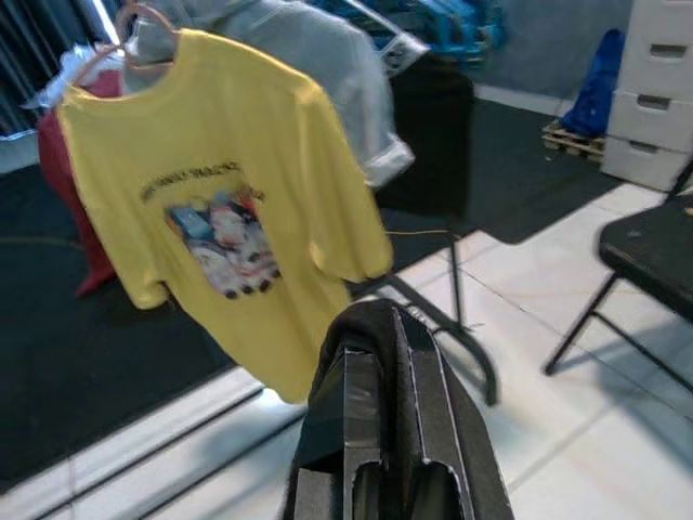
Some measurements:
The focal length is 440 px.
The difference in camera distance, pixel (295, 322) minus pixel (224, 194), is 0.118 m.
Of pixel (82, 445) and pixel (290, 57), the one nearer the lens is pixel (290, 57).
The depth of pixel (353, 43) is 0.421 m.
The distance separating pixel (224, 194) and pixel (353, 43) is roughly 0.230 m.
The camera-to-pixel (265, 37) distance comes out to 0.431 m.
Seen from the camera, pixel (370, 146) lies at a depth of 0.437 m.
